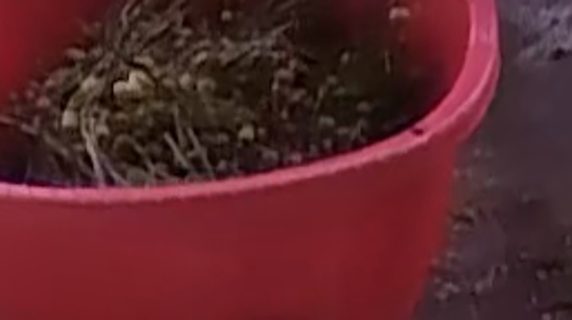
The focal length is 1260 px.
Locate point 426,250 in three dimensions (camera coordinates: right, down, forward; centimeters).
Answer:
(11.4, 7.4, 103.6)

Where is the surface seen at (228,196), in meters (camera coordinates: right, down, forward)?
(-0.038, 0.024, 0.823)

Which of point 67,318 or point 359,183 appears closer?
point 359,183

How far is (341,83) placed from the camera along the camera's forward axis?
44.87 inches

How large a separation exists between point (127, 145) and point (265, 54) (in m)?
0.152

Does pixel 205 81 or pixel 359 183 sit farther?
pixel 205 81

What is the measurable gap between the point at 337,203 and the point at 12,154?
290 mm

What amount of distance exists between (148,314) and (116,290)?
0.197 feet

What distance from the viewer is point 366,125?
1.159 m

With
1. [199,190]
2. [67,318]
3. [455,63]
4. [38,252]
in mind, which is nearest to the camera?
[199,190]

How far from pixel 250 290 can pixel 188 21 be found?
0.295 m

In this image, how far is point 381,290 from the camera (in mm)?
1068

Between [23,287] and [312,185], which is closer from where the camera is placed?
[312,185]

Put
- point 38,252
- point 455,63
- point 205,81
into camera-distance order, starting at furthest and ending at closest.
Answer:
point 455,63 > point 205,81 > point 38,252

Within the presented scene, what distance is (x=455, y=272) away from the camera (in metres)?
1.264

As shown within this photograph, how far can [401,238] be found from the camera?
988mm

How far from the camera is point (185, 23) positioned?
3.827 ft

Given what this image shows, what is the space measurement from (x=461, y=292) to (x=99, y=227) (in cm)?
45.0

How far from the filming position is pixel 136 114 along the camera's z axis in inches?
41.68

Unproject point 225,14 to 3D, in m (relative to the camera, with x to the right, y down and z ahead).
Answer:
(-0.055, -0.132, 1.159)

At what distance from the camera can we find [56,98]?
1.106 meters

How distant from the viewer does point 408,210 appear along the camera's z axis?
0.946 m

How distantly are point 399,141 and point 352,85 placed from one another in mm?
315
